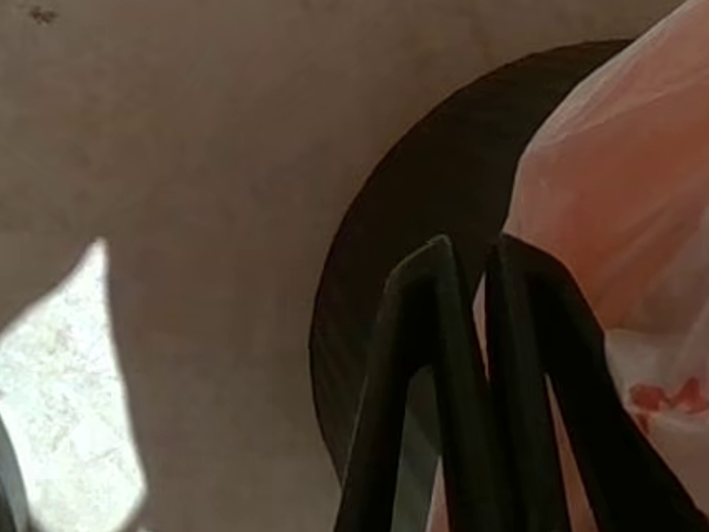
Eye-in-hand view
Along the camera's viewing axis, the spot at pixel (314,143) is 34.6 cm out.
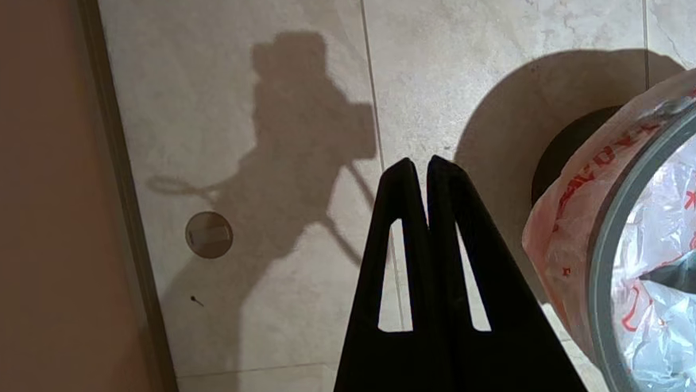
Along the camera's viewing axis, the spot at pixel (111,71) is 65.0 cm out.
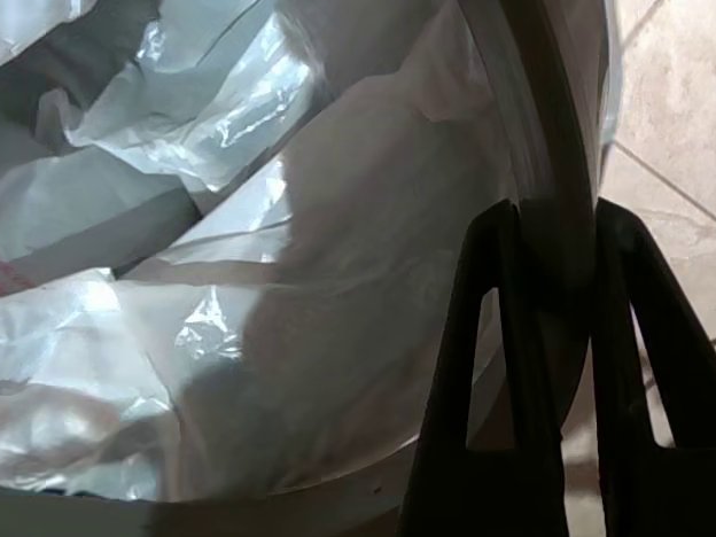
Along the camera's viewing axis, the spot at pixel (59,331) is 23.6 cm out.
